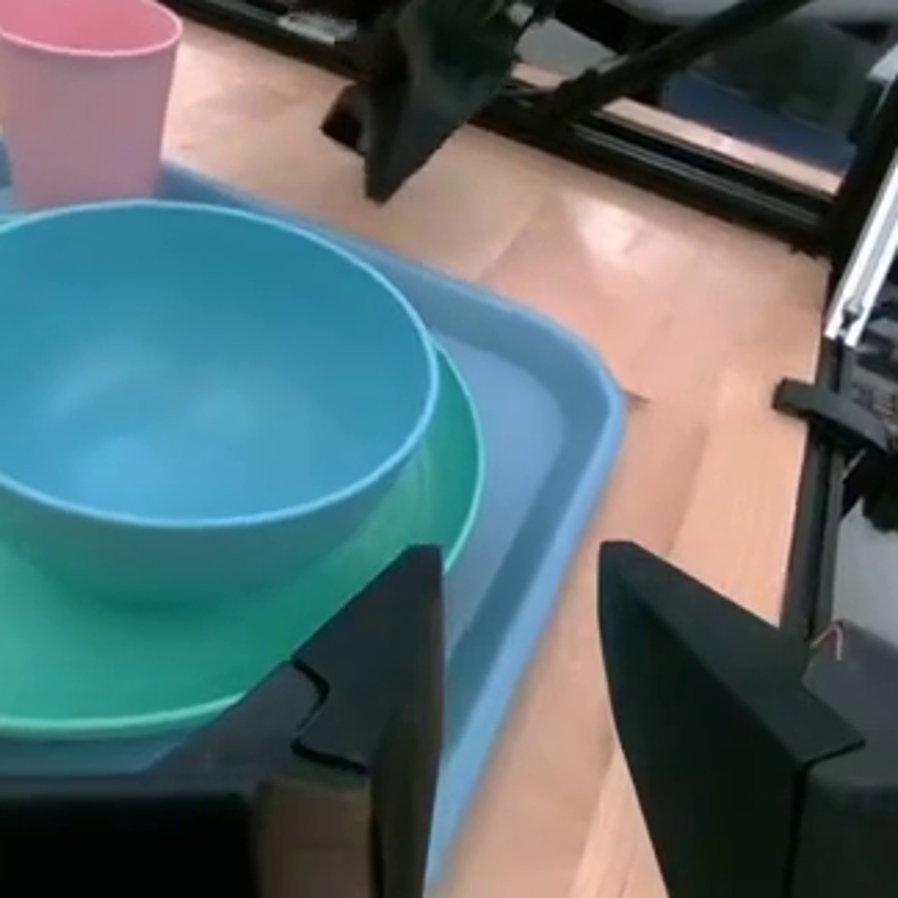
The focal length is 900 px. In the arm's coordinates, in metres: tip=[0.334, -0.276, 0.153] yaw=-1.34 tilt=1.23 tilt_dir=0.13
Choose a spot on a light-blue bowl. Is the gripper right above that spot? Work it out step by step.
Light-blue bowl: at (167, 363)
Going straight down, the gripper lands: below the picture
Offset right in the picture ≈ -0.075 m
Offset up in the picture ≈ 0.194 m
Picture right, in the arm's axes = (cos(yaw), sin(yaw)) = (cos(-1.34), sin(-1.34)) = (0.229, -0.973)
Picture up, in the arm's axes = (-sin(yaw), cos(yaw)) = (0.973, 0.229)
Move = offset right × picture right + offset up × picture up = -0.075 × (0.229, -0.973) + 0.194 × (0.973, 0.229) = (0.172, 0.117) m
Goal = tip + move = (0.334, -0.276) + (0.172, 0.117) = (0.506, -0.159) m
Length of the move = √(0.172² + 0.117²) = 0.208 m
Lined up (within 0.02 m)? 0.208 ≥ 0.02, so no
